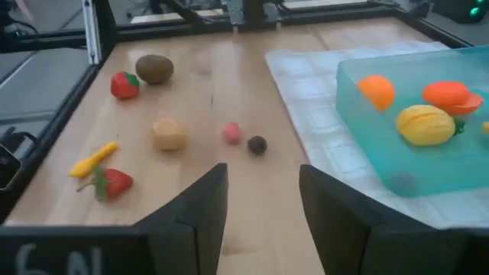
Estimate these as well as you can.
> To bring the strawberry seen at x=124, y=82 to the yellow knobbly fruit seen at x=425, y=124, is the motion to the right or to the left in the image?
Right
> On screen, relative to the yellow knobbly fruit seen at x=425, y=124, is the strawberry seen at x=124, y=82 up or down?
Up
